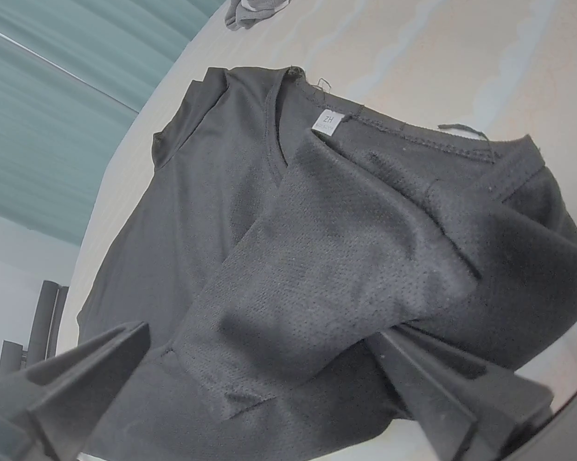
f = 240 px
Q: If I'm looking through this camera, how far away is point x=98, y=116?
A: 123.0 centimetres
Q: Say the depth of point x=55, y=176.
A: 140.0 centimetres
Q: I'd like to know which is nearer the camera: point x=172, y=248 or point x=112, y=31.
A: Point x=172, y=248
Q: I'm trying to figure out if point x=144, y=5 or point x=73, y=183 is closer to the camera. Which?
A: Point x=144, y=5
Q: what depth is point x=245, y=117 at
A: 20.6 centimetres
